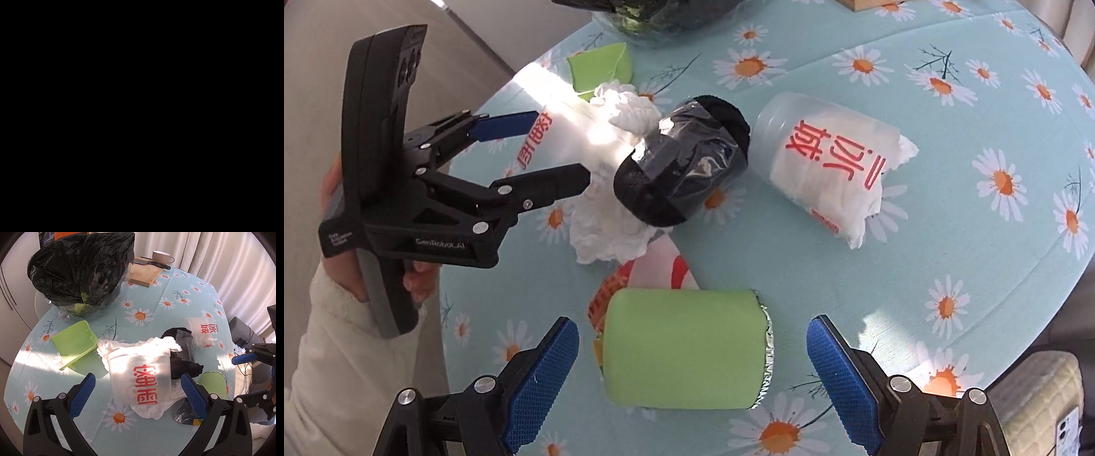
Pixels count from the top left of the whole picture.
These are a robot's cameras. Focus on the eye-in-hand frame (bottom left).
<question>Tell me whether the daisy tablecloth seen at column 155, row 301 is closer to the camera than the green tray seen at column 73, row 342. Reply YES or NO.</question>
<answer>NO</answer>
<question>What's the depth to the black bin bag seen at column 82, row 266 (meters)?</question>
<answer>0.10</answer>
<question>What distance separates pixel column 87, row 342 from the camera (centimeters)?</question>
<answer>18</answer>
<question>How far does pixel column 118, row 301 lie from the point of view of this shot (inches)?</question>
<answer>11</answer>
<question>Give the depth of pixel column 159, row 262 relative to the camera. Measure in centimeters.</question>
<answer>45</answer>
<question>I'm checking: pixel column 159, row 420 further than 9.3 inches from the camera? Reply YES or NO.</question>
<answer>NO</answer>
